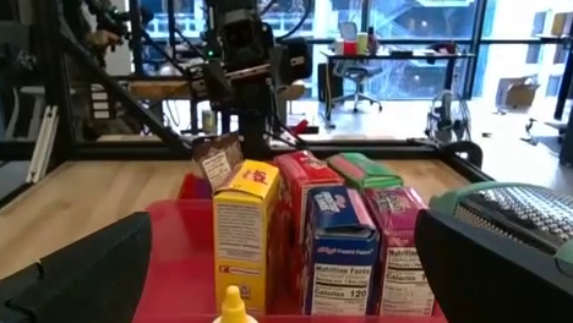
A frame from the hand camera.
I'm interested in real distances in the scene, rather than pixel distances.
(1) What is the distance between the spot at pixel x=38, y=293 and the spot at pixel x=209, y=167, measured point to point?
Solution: They're about 376 mm apart.
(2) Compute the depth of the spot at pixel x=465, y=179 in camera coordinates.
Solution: 690 mm.
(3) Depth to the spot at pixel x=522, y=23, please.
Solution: About 4303 mm from the camera.
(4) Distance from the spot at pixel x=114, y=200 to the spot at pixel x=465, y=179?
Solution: It comes to 569 mm.
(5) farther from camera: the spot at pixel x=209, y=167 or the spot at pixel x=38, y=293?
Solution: The spot at pixel x=209, y=167 is deeper.
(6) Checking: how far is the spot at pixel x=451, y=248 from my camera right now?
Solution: 95 mm from the camera.
